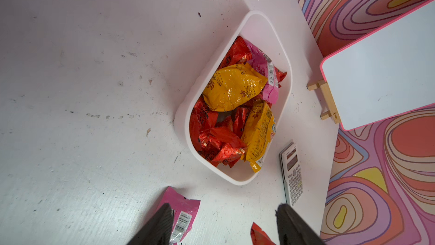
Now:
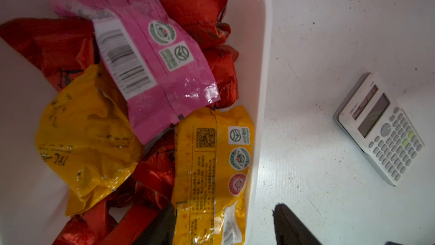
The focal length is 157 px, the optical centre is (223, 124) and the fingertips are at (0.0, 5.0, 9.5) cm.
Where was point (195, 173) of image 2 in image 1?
[263, 123]
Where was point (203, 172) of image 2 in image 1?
[264, 124]
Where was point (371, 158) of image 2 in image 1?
[287, 185]
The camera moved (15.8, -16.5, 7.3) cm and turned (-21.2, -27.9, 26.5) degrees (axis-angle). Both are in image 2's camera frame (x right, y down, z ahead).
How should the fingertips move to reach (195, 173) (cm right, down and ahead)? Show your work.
In image 1: (263, 123)
Lens distortion: small
Corrected for the turn = (263, 123) rotated by (21.2, 27.9, -26.5) degrees = (350, 2)
Disparity in y = 2 − 173 = -171 px
Pixels from centre = 2 − 124 = -122 px
Depth = (focal length × move down − pixels from centre × move ahead) ÷ disparity = (157 × (-16.5) − (-122) × 7.3) ÷ (-171) = (-2590.5 − (-890.6)) ÷ (-171) = -1699.9 ÷ (-171) = 9.9 cm
Right of the camera ≈ -1.8 cm
Down from the camera ≈ 2.9 cm
Offset = (right, down, depth) − fingertips = (-1.8, 2.9, 9.9) − (0.0, 5.0, 9.5) = (-1.8, -2.1, 0.4) cm
Between the fingers? maybe
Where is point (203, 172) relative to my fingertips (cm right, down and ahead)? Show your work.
In image 1: (264, 124)
Lens distortion: small
Corrected for the turn = (264, 124) rotated by (21.2, 27.9, -26.5) degrees = (352, 3)
Disparity in y = 3 − 172 = -169 px
Pixels from centre = 3 − 124 = -121 px
Depth = (focal length × move down − pixels from centre × move ahead) ÷ disparity = (157 × (-16.5) − (-121) × 7.3) ÷ (-169) = (-2590.5 − (-883.3)) ÷ (-169) = -1707.2 ÷ (-169) = 10.1 cm
Right of the camera ≈ -1.3 cm
Down from the camera ≈ 2.9 cm
Offset = (right, down, depth) − fingertips = (-1.3, 2.9, 10.1) − (0.0, 5.0, 9.5) = (-1.3, -2.1, 0.6) cm
Between the fingers? maybe
